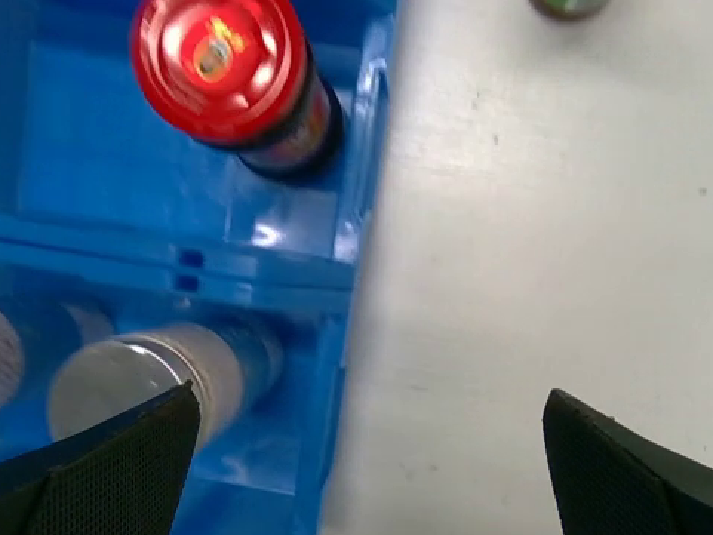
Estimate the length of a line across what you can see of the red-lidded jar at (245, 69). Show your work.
Physical size ≈ 6.2 cm
Endpoints: (159, 112), (305, 41)
Size in pixels = √((305 - 159)² + (112 - 41)²) = 162 px
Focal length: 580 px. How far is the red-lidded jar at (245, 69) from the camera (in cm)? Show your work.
Depth = focal length × physical size / size in pixels = 580 × 6.2 / 162 = 22.2 cm
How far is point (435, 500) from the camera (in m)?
0.375
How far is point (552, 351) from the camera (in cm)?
36.1
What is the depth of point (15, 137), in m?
0.350
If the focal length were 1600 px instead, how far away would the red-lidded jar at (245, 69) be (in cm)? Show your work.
Depth = focal length × physical size / size in pixels = 1600 × 6.2 / 162 = 61.2 cm
